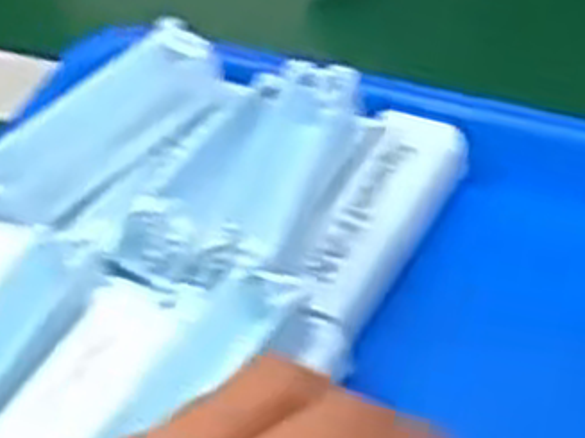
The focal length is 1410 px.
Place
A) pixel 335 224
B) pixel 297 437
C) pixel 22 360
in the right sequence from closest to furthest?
pixel 297 437
pixel 22 360
pixel 335 224

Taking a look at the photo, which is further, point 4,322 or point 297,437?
point 4,322

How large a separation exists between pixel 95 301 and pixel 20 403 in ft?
0.148

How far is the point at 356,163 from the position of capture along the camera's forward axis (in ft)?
1.750

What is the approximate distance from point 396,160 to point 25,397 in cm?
16.8

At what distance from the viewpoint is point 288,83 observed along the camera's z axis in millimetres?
529

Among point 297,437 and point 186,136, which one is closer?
point 297,437

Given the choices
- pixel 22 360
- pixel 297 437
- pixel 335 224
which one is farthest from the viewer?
pixel 335 224

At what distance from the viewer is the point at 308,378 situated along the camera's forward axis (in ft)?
1.030

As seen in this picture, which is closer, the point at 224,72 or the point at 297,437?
the point at 297,437

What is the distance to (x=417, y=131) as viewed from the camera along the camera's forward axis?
1.773 feet

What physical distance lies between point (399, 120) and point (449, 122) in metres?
0.020

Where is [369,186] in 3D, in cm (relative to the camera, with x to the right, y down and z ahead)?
(2.9, -1.2, 52.5)

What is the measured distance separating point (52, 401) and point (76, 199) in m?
0.101

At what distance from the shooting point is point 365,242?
511mm

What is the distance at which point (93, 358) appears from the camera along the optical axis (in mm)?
461

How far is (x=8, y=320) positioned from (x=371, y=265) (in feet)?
0.419

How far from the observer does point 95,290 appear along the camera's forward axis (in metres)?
0.477

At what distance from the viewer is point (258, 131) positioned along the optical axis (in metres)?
0.524

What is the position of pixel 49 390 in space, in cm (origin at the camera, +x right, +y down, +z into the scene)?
(-7.6, 5.4, 45.1)

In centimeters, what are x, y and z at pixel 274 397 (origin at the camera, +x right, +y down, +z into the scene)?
(-0.4, 3.9, 30.5)

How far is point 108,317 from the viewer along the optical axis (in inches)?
18.60

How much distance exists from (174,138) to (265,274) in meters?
0.107
